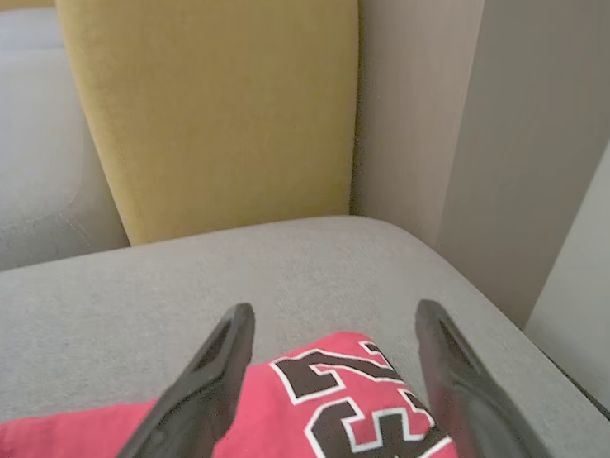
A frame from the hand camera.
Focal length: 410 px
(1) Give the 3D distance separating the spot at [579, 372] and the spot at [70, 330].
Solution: 0.669 m.
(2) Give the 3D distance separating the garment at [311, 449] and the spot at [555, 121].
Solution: 0.451 m.
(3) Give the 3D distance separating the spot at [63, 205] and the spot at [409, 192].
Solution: 0.436 m.
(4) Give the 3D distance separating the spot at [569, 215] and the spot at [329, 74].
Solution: 0.382 m.
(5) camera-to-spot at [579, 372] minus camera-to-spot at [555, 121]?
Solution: 0.121 m.
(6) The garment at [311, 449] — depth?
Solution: 0.166 m.
